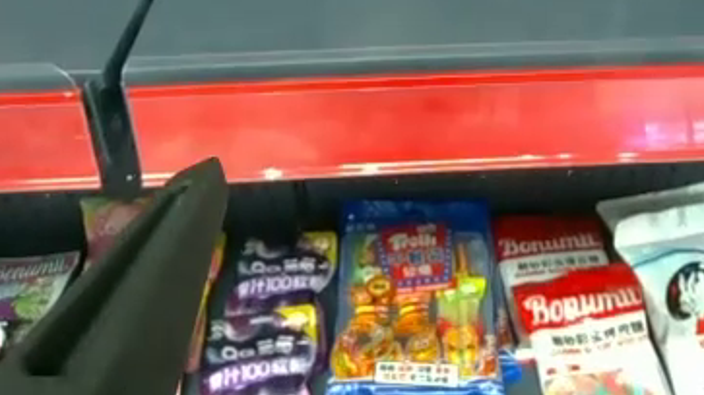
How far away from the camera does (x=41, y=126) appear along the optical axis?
26.7cm

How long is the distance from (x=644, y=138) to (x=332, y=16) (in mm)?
140

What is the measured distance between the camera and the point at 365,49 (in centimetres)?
25.3

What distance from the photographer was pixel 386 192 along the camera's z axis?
703 millimetres

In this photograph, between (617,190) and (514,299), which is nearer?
(514,299)

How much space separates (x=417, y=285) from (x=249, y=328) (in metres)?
0.169

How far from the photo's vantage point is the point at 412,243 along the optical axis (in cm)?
65.3

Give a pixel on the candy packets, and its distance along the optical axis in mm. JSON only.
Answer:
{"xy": [429, 308], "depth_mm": 601}

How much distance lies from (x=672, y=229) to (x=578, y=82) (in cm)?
44.3

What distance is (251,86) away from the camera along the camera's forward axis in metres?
0.252

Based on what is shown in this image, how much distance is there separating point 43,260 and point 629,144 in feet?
2.193

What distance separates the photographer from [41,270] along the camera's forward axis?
723mm

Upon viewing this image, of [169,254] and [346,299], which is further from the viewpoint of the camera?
[346,299]

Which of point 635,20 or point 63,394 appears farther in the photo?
point 635,20

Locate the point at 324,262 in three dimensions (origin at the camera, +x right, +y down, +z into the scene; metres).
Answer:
(-0.027, 0.069, 0.668)

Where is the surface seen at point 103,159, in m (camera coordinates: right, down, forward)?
(-0.100, -0.015, 0.271)

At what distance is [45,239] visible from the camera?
0.761 m

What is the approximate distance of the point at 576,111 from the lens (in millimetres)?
246
